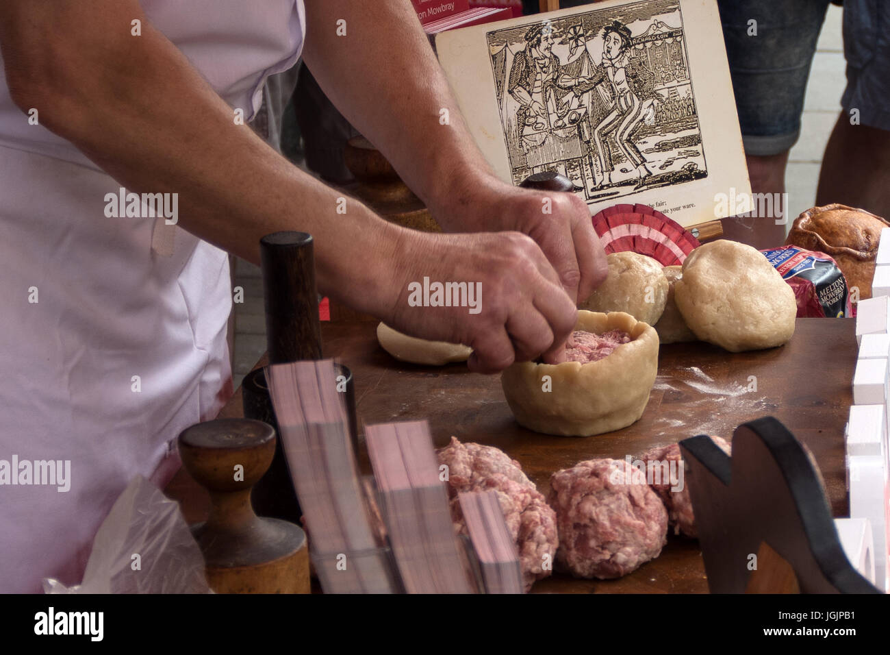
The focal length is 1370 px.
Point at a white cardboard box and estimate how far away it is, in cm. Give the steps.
Location: (858, 545)
Edge pixels: (847, 518), (873, 584)
Size in pixels = √((873 − 847)² + (584 − 518)²) = 71 px
Real size ≈ 4.2 cm
Distance = focal length × real size ÷ size in pixels = 1370 × 4.2 ÷ 71 = 81.0 cm
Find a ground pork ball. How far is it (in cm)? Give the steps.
Location: (512, 503)
Edge pixels: (451, 438), (551, 572)
Size in pixels = √((551 − 451)² + (572 − 438)²) = 167 px
Real size ≈ 11.9 cm
Distance = focal length × real size ÷ size in pixels = 1370 × 11.9 ÷ 167 = 97.6 cm
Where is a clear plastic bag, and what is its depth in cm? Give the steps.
Location: (142, 549)
Edge pixels: (44, 586), (189, 531)
Size in pixels = √((189 − 44)² + (586 − 531)²) = 155 px
Real size ≈ 9.7 cm
Distance = focal length × real size ÷ size in pixels = 1370 × 9.7 ÷ 155 = 85.7 cm
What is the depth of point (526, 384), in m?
1.181
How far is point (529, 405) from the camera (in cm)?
118.7
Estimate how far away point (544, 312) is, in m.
1.083
